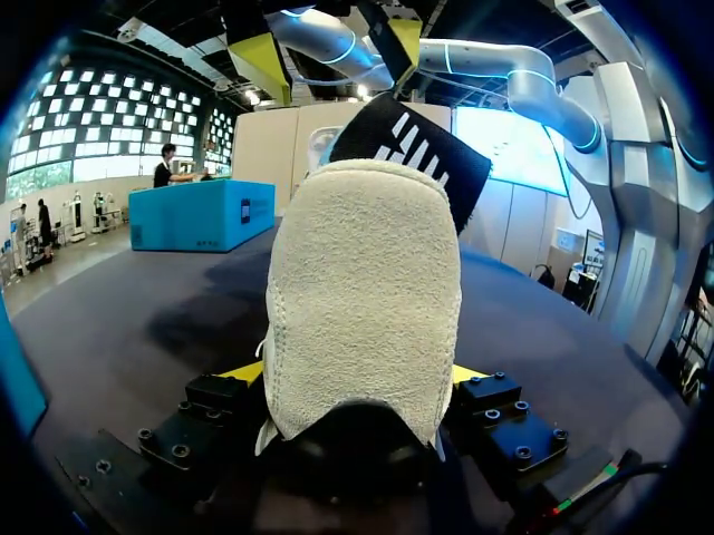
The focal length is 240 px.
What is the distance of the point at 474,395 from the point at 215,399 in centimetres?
9.1

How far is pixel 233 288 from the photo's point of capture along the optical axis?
267mm

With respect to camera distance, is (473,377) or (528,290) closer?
(473,377)

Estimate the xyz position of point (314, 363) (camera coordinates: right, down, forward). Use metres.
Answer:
(-0.013, 0.029, 0.070)

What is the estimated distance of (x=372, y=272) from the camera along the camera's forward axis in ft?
0.239

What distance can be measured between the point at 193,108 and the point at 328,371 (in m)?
6.779

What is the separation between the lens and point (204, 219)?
1.242 feet

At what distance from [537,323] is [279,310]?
30.5 cm

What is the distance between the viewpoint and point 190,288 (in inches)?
9.80

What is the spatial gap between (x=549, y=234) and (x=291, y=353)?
3117 mm

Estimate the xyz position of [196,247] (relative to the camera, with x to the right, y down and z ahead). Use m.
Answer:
(-0.316, -0.051, 0.395)

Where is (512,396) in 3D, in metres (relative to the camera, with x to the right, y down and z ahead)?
(0.060, 0.047, 0.066)

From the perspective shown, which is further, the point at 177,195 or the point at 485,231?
the point at 485,231

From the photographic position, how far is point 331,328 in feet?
0.235

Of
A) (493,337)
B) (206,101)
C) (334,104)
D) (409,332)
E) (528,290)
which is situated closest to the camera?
(409,332)

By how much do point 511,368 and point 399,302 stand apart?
16.2 centimetres

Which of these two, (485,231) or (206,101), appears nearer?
(485,231)

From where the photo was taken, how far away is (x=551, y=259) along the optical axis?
2108 mm

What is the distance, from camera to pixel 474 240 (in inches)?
88.53

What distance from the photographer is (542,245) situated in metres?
2.127

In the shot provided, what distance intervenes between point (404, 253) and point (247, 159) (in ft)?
9.448

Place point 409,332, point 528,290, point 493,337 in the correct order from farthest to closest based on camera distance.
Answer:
point 528,290, point 493,337, point 409,332

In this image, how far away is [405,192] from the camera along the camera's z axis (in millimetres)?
74
